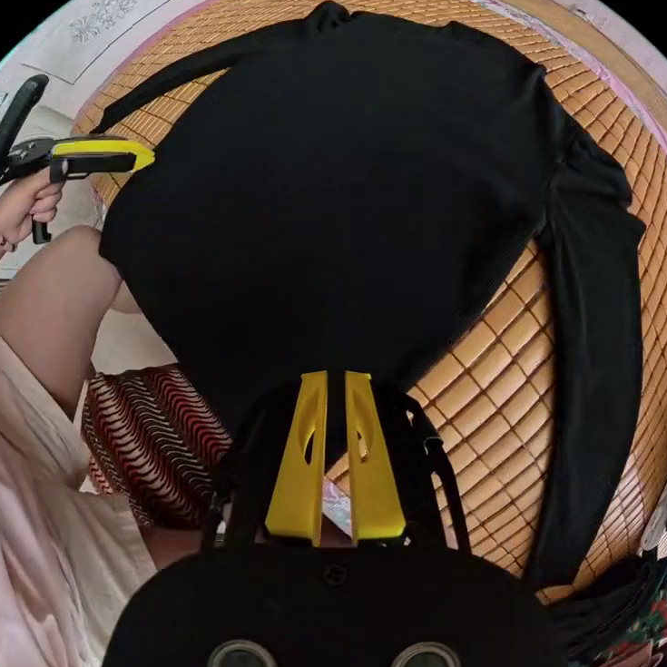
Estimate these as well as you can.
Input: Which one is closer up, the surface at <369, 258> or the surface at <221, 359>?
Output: the surface at <369, 258>
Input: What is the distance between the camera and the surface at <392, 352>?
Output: 20.0 centimeters
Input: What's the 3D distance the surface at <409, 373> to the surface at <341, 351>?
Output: 5.9 centimeters
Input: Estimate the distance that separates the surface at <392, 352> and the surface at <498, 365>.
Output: 9.7 centimeters
